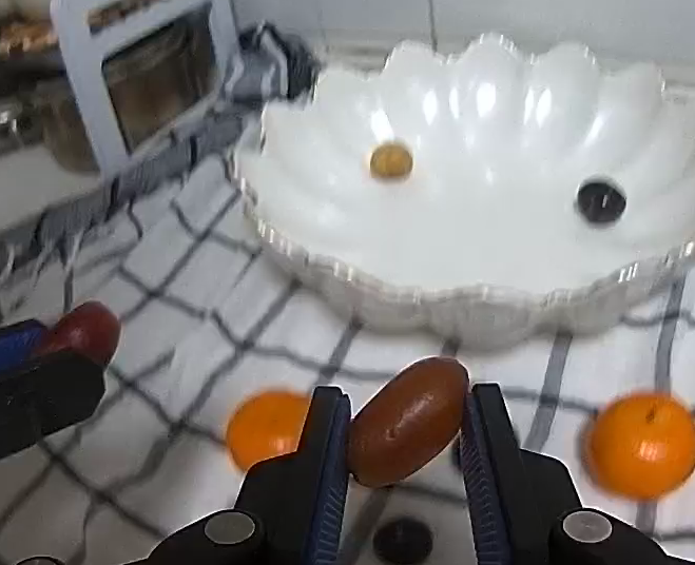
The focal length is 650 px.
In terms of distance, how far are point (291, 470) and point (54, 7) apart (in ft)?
1.318

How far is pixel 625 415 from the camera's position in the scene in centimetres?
22.9

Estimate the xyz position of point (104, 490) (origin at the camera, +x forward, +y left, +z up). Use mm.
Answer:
(275, 113, -97)

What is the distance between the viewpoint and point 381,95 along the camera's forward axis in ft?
1.453

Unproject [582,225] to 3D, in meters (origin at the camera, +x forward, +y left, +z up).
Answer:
(0.365, -0.138, 0.033)

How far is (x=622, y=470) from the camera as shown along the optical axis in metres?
0.222

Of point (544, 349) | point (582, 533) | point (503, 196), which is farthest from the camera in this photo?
point (503, 196)

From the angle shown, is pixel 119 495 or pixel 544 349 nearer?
pixel 119 495

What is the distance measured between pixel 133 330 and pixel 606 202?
11.09 inches

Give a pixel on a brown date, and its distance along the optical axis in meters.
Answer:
[409,419], 0.118 meters

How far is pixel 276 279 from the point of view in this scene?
375mm

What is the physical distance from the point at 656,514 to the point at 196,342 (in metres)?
0.241

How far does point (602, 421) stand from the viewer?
237 millimetres

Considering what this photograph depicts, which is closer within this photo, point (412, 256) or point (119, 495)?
point (119, 495)

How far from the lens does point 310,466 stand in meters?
0.096

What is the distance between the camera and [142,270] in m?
0.402

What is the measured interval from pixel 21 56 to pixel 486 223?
0.372 metres

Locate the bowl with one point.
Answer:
[481,316]

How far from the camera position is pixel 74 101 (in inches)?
18.48
